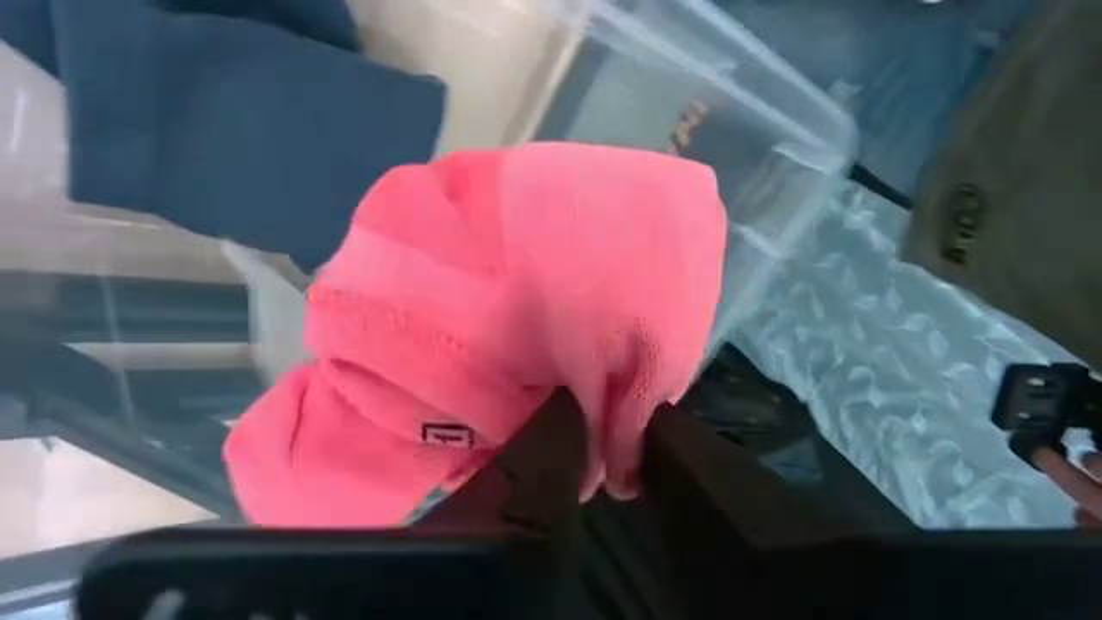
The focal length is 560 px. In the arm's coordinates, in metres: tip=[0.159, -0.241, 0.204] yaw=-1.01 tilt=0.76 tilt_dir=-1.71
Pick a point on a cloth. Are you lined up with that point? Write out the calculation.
Cloth: at (243, 123)
Spot straight below the gripper: (314, 101)
Error right in the image ≈ -0.025 m
Error up in the image ≈ -0.003 m
Image right, in the arm's axes = (cos(yaw), sin(yaw)) = (cos(-1.01), sin(-1.01)) = (0.532, -0.847)
Image up, in the arm's axes = (-sin(yaw), cos(yaw)) = (0.847, 0.532)
Move = error right × image right + error up × image up = -0.025 × (0.532, -0.847) + (-0.003) × (0.847, 0.532) = (-0.016, 0.020) m
New position = tip + move = (0.159, -0.241) + (-0.016, 0.020) = (0.143, -0.221) m
Length of the move = √((-0.016)² + 0.020²) = 0.026 m
Lined up (within 0.02 m)? 0.026 ≥ 0.02, so no
